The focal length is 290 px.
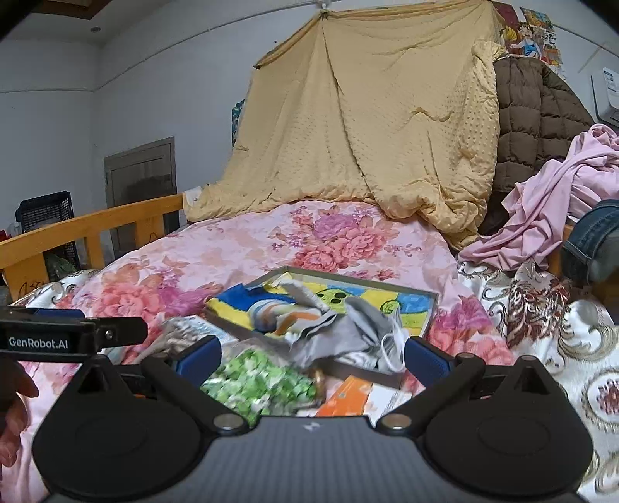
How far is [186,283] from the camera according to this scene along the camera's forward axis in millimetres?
567

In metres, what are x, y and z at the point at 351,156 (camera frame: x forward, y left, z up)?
(1.008, -0.143, 0.416)

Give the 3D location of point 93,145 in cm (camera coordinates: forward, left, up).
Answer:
(185.5, 198.9, 111.7)

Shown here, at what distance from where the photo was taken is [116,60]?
1.527 metres

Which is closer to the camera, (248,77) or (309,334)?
(309,334)

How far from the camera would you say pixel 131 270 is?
508mm

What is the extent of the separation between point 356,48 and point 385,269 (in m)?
1.090

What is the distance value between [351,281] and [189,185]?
4.818ft

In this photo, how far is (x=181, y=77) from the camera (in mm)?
1430

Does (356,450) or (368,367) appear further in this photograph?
(368,367)

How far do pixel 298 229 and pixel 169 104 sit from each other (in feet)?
4.924

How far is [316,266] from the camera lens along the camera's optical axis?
2.353 feet

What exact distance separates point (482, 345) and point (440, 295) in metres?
0.199

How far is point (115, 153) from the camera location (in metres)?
1.799

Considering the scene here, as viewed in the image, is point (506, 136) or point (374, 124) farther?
point (374, 124)

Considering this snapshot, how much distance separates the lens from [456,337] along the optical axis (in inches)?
14.80

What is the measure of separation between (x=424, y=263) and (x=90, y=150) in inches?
109.86

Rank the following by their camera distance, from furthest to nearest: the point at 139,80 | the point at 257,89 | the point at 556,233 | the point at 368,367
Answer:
the point at 139,80 → the point at 257,89 → the point at 556,233 → the point at 368,367

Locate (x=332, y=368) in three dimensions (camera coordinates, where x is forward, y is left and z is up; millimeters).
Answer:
(333, -24, -121)

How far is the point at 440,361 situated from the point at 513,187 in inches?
30.30

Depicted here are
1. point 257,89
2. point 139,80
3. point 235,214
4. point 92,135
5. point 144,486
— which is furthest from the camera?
point 92,135

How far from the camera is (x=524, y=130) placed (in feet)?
1.909

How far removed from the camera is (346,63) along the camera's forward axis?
3.459ft
